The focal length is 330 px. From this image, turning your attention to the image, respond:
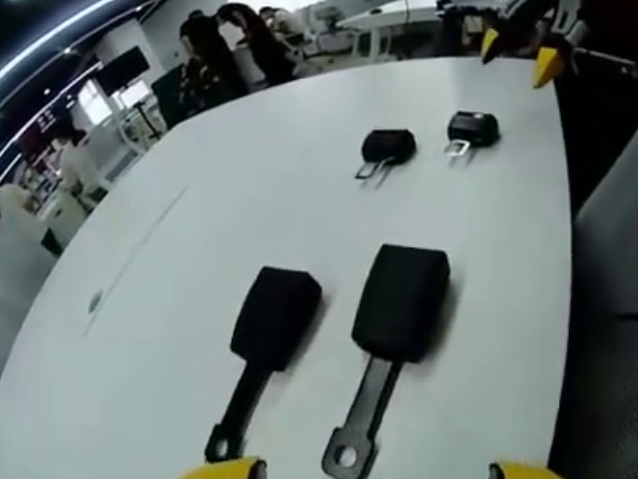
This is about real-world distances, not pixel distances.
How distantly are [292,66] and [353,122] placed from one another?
131.31 inches

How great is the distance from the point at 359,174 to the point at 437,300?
0.646ft

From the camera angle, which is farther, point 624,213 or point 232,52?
point 232,52

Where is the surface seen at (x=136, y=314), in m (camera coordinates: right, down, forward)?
(-0.227, 0.079, 0.360)

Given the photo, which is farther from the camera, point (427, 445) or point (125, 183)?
point (125, 183)

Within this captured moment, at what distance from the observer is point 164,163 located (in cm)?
73.2

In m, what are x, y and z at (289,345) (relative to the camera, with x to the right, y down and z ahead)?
(-0.023, 0.075, 0.230)

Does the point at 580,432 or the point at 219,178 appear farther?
the point at 219,178

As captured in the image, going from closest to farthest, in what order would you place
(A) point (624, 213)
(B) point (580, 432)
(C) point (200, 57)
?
(B) point (580, 432) → (A) point (624, 213) → (C) point (200, 57)

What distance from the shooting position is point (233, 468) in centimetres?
8.5

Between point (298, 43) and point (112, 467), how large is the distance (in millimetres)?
4360

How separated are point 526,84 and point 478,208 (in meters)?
0.317

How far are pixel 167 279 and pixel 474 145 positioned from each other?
0.382 m

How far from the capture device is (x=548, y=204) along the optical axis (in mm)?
237

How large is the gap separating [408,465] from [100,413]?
333 millimetres

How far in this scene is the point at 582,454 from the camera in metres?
0.116

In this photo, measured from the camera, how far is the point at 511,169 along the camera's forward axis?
283 millimetres

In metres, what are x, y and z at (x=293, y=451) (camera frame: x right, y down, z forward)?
(-0.021, 0.133, 0.183)

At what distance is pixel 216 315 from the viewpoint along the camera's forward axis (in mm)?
296

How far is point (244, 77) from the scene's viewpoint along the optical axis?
3.227 meters

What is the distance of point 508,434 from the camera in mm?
139

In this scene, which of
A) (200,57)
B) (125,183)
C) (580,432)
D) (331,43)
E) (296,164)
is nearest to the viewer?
(580,432)

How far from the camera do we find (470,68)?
19.74 inches
